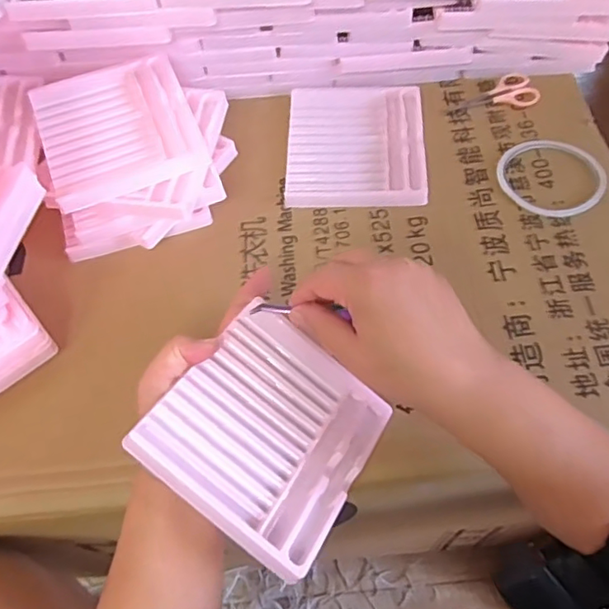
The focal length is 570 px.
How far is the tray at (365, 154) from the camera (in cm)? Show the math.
Edges: (287, 147), (425, 147)
True span ≈ 13.3 cm
Span in pixels = 425 − 287 = 138 px
Depth = focal length × true span ÷ span in pixels = 570 × 13.3 ÷ 138 = 54.9 cm
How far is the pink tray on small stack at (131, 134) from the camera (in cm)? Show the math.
Edges: (44, 154), (191, 111)
True span ≈ 13.5 cm
Span in pixels = √((191 − 44)² + (154 − 111)²) = 153 px
Depth = focal length × true span ÷ span in pixels = 570 × 13.5 ÷ 153 = 50.3 cm
